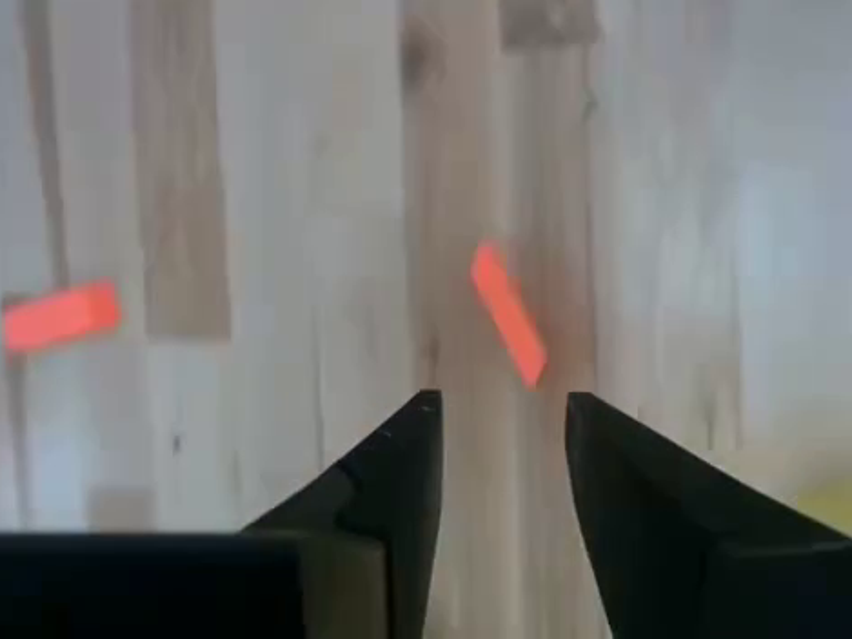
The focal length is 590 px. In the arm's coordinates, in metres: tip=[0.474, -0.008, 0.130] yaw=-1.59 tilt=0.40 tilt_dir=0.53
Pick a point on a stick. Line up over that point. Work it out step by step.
Stick: pixel (507, 313)
Spot straight below the gripper: (547, 354)
Error right in the picture ~ -0.016 m
Error up in the picture ~ 0.017 m
Picture right, in the arm's axes = (cos(yaw), sin(yaw)) = (cos(-1.59), sin(-1.59)) = (-0.019, -1.000)
Picture up, in the arm's axes = (-sin(yaw), cos(yaw)) = (1.000, -0.019)
Move = error right * picture right + error up * picture up = -0.016 * (-0.019, -1.000) + 0.017 * (1.000, -0.019) = (0.017, 0.016) m
New position = tip + move = (0.474, -0.008) + (0.017, 0.016) = (0.491, 0.008) m
Distance to move = sqrt(0.017**2 + 0.016**2) = 0.023 m
Lined up before moving (within 0.02 m)? 0.023 >= 0.02, so no
